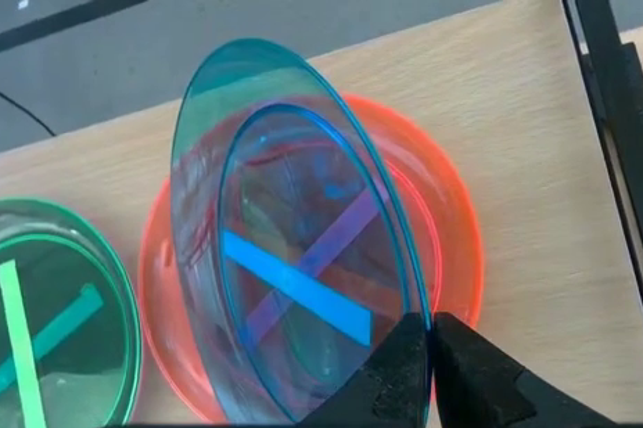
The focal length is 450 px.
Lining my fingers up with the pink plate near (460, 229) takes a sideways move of 2 centimetres to the right.
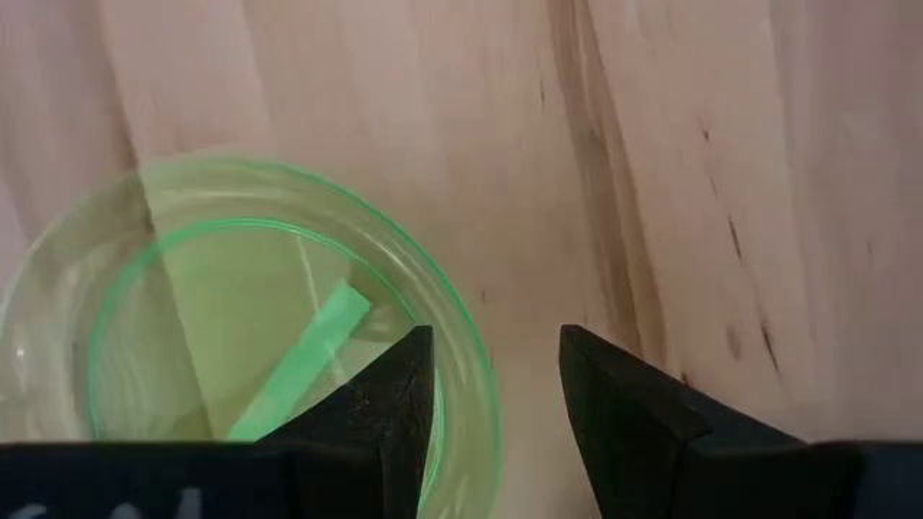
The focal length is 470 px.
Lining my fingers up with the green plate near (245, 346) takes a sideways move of 7 centimetres to the left.
